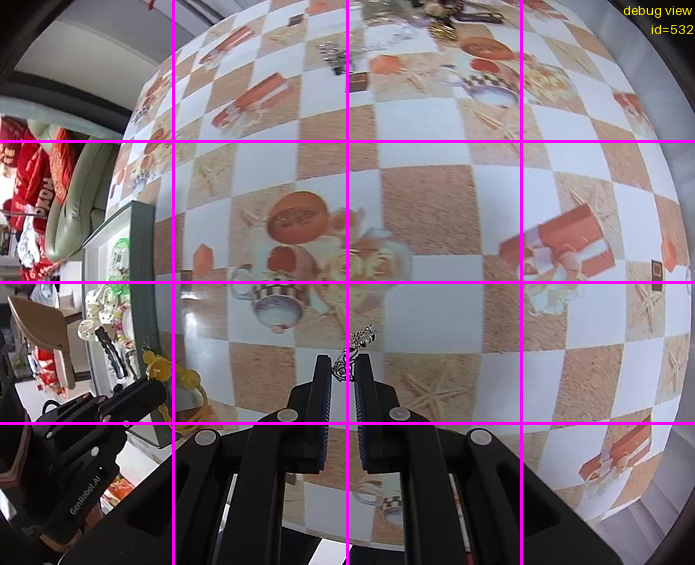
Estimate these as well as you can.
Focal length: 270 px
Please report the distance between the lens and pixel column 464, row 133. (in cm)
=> 15.4
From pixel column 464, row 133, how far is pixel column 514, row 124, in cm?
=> 4.6
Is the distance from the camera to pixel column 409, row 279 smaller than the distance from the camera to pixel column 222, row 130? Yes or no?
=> yes
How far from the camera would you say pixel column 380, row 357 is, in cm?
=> 17.8
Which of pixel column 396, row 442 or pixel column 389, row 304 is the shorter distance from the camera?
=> pixel column 396, row 442
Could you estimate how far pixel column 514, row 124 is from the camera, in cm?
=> 14.0
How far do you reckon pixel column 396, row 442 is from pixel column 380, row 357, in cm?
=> 10.6
